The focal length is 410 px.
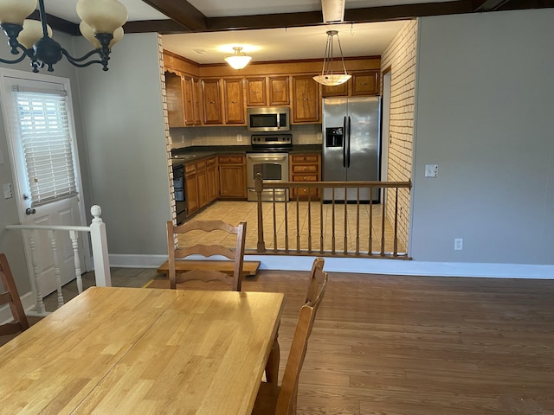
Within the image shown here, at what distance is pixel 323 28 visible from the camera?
175 inches

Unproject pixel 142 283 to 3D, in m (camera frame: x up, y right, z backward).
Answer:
(-0.74, -1.32, -4.05)

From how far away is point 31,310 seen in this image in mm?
3367

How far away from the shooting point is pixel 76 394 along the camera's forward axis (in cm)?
122

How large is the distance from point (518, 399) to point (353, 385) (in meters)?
0.87

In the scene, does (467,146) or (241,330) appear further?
(467,146)

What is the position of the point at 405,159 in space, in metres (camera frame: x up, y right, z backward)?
(0.51, 1.35, -4.34)

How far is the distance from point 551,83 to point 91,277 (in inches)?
185

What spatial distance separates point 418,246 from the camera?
4070 millimetres

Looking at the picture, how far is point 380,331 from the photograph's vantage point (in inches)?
117

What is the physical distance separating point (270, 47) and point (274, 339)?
4.80m

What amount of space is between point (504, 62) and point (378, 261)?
84.3 inches

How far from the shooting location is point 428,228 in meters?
4.02

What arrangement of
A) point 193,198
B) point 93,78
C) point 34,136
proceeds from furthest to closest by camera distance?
point 193,198 → point 93,78 → point 34,136

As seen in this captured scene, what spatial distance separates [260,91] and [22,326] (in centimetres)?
603

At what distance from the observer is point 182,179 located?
18.8 feet

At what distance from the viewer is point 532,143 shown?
373 centimetres

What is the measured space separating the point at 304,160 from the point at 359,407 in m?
5.31

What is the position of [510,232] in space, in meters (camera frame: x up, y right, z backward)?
(-0.23, 2.21, -3.90)

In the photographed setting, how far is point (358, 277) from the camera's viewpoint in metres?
4.07

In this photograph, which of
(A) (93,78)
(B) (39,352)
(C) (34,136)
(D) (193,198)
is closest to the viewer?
(B) (39,352)

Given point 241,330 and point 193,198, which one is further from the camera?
point 193,198

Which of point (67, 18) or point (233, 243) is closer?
point (67, 18)
